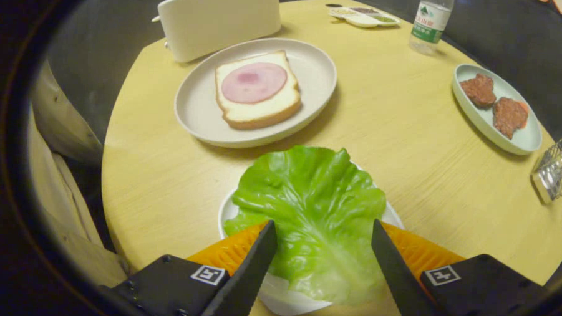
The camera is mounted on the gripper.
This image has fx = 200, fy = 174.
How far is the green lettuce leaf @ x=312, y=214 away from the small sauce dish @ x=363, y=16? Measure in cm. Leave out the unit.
49.5
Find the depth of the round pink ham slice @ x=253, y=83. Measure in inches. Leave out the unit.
8.8
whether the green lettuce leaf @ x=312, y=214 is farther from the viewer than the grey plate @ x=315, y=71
nope
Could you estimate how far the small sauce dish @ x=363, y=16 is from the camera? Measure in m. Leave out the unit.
0.338
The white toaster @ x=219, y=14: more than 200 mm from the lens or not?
yep
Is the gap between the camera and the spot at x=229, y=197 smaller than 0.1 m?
nope
